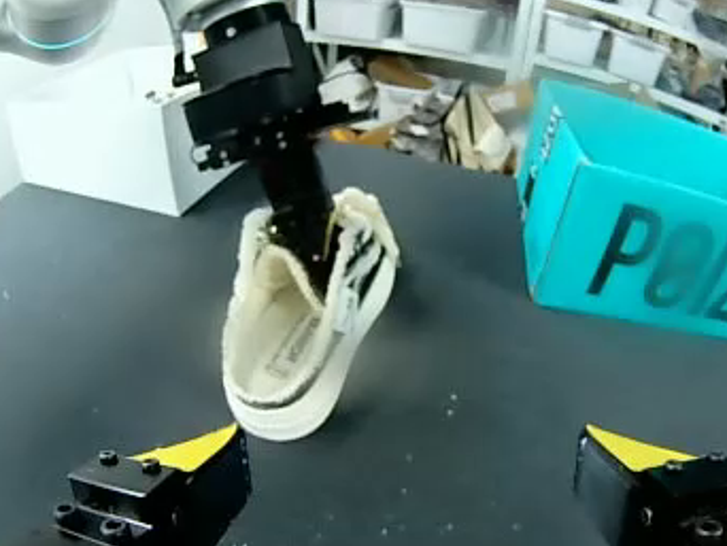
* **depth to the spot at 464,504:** 10 in
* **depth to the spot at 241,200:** 21 in
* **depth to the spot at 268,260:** 13 in
